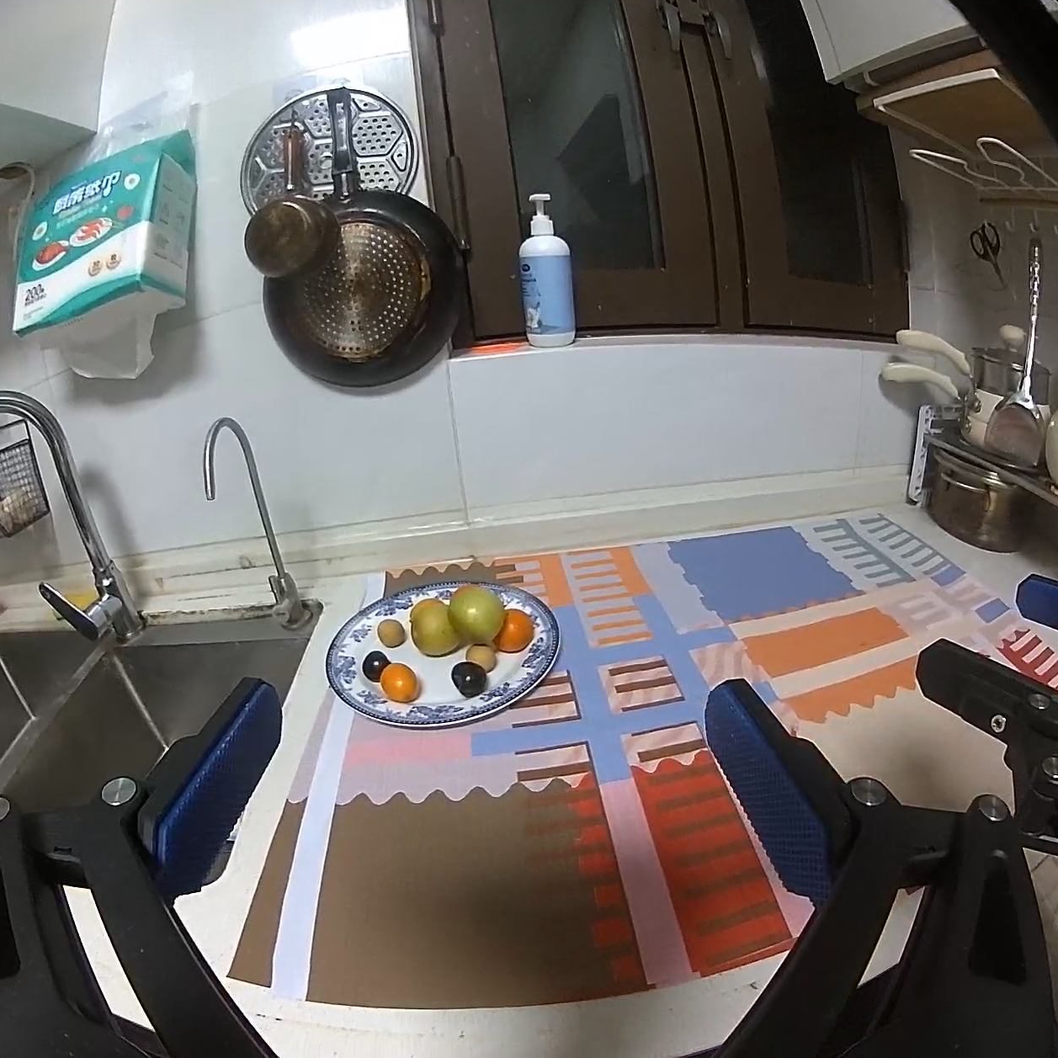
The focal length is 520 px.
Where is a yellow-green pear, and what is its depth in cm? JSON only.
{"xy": [433, 628], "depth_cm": 45.0}
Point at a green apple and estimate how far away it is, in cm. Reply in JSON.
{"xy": [475, 609], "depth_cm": 42.8}
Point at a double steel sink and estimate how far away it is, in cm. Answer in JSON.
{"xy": [77, 705], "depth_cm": 44.1}
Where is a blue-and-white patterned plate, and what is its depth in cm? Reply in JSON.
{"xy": [533, 673], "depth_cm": 41.7}
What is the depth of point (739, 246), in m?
0.569
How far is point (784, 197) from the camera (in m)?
0.535
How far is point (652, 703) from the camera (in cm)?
38.3
